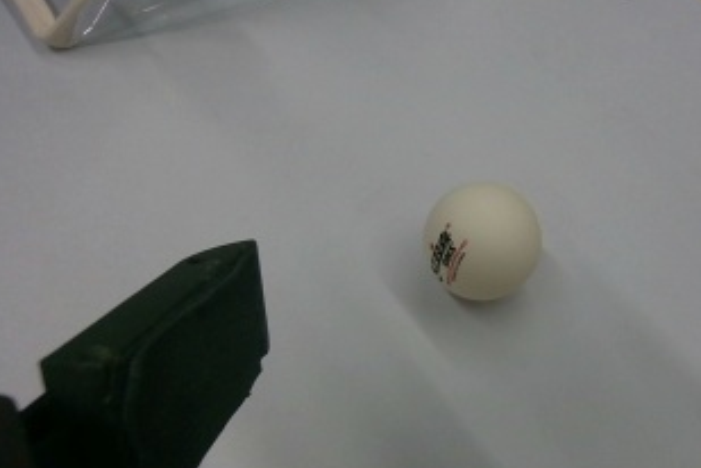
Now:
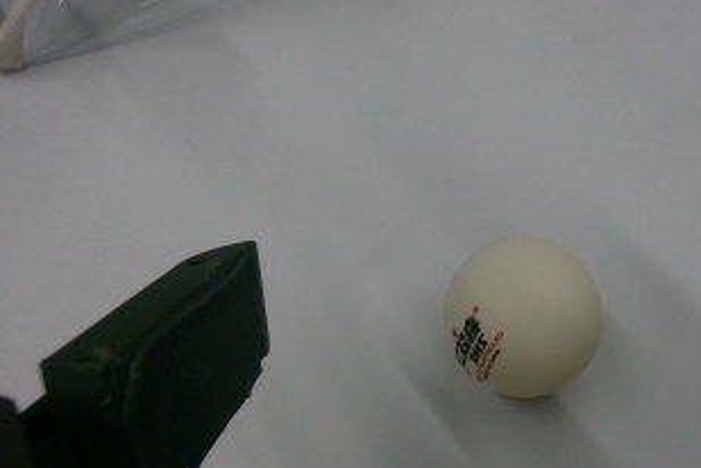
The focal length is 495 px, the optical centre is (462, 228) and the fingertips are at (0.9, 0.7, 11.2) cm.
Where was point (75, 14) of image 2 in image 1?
[116, 7]
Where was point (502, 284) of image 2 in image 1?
[467, 208]
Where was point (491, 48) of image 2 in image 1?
[465, 55]
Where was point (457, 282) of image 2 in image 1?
[433, 212]
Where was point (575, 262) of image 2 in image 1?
[523, 202]
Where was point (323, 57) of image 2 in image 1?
[326, 54]
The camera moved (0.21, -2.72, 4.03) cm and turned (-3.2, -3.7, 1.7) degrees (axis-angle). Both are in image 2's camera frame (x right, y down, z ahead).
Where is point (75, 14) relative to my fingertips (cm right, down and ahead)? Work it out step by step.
In image 1: (116, 7)
Lens distortion: small
With the camera's turn undone = (116, 7) rotated by (3.2, 3.7, -1.7) degrees = (147, -7)
Parallax in x = 147 - 75 = 72 px
Pixels from centre = 147 - 462 = -315 px
Depth = (focal length * move right - pixels from centre * move ahead) / parallax = (495 * 0.21 - (-315) * 4.03) / 72 = (103.95 - (-1269.45)) / 72 = 1373.4 / 72 = 19.1 cm
Right of the camera: about -15.1 cm
Down from the camera: about -8.3 cm
Offset = (right, down, depth) - fingertips = (-15.1, -8.3, 19.1) - (0.9, 0.7, 11.2) = (-16.0, -9.0, 7.9) cm
Between the fingers? no
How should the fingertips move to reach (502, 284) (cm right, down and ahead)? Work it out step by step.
In image 1: (467, 208)
Lens distortion: small
With the camera's turn undone = (467, 208) rotated by (3.2, 3.7, -1.7) degrees = (498, 180)
Parallax in y = 180 - 284 = -104 px
Pixels from centre = 180 - 228 = -48 px
Depth = (focal length * move down - pixels from centre * move ahead) / parallax = (495 * (-2.72) - (-48) * 4.03) / (-104) = (-1346.4 - (-193.44)) / (-104) = -1152.96 / (-104) = 11.1 cm
Right of the camera = (x - centre x) * depth / focal length = (502 - 462) * 11.1 / 495 = 0.9 cm
Down from the camera = (y - centre y) * depth / focal length = (284 - 228) * 11.1 / 495 = 1.3 cm
Offset = (right, down, depth) - fingertips = (0.9, 1.3, 11.1) - (0.9, 0.7, 11.2) = (0.0, 0.6, -0.1) cm
Between the fingers? yes
